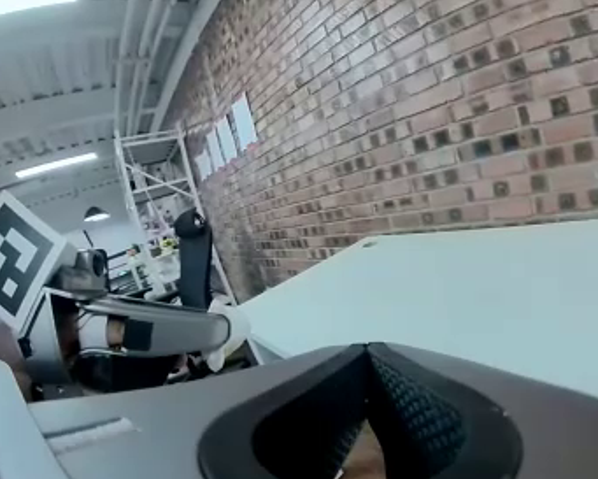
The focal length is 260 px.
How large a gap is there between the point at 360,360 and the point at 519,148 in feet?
2.308

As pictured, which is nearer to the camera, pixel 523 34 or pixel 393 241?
pixel 523 34

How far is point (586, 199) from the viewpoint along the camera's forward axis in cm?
38.5

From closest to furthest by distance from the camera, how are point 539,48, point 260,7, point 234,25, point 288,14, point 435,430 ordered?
point 435,430
point 539,48
point 288,14
point 260,7
point 234,25

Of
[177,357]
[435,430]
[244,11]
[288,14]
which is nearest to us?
[435,430]

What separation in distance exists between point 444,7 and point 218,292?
3.089 metres

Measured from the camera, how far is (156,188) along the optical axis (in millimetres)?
2657

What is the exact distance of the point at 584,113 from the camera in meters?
0.329

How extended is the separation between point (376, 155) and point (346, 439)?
0.885 metres

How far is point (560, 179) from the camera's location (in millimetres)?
426

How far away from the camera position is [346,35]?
2.550 ft

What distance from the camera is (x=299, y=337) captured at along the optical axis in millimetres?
468

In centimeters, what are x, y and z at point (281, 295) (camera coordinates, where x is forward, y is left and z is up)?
(70.3, 4.8, -14.7)

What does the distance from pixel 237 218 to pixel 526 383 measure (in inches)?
79.88

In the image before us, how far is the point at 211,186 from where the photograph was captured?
226.8cm

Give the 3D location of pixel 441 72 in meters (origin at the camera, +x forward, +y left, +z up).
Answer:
(0.577, -0.377, 0.469)

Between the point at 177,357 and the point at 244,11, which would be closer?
the point at 177,357

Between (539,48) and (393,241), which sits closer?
(539,48)

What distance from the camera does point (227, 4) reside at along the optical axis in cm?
133.1

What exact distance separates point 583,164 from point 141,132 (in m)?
5.165

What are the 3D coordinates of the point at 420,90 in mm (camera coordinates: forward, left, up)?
(647, -341, 443)

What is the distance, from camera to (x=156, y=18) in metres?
1.623

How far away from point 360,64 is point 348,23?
169 mm
